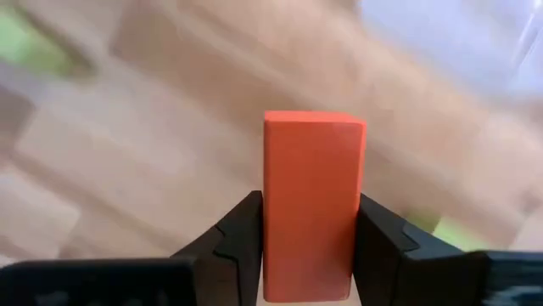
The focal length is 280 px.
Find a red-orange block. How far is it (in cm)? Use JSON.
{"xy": [314, 139], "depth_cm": 7.7}
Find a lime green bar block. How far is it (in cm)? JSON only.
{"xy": [29, 50], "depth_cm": 16.0}
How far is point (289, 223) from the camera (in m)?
0.082
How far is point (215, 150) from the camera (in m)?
0.175
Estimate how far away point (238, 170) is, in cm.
17.7
